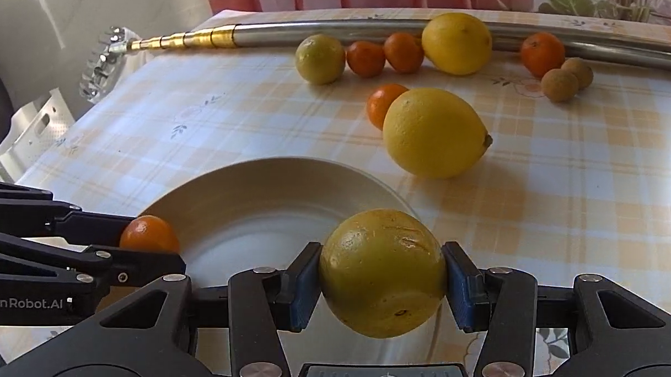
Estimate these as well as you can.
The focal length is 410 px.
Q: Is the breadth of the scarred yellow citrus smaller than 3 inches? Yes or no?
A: Yes
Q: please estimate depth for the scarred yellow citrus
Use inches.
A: 5
